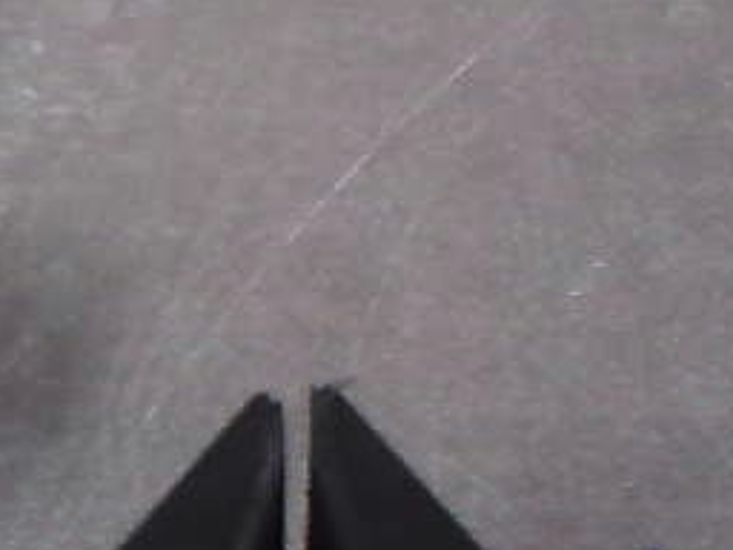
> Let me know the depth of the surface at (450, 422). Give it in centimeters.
28.2 cm, roughly.
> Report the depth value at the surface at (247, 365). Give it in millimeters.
Estimated at 294 mm.
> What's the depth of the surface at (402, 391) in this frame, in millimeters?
Its depth is about 288 mm.
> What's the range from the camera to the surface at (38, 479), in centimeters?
About 26.8 cm from the camera.
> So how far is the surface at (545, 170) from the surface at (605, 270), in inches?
approx 1.7 in
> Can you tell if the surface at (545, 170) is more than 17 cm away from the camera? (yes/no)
Yes
